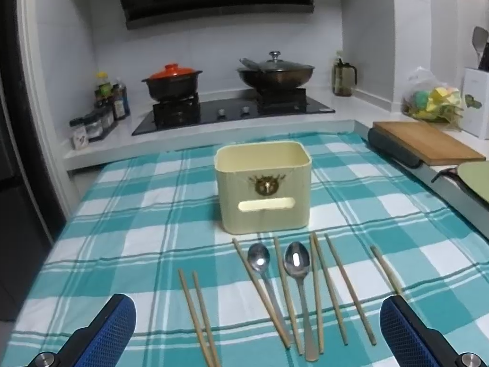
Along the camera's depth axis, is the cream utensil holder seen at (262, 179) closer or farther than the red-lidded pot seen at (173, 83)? closer
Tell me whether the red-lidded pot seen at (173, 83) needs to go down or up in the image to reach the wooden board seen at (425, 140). down
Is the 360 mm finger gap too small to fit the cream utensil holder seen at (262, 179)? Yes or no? No.
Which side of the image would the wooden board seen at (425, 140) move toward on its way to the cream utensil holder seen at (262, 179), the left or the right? left
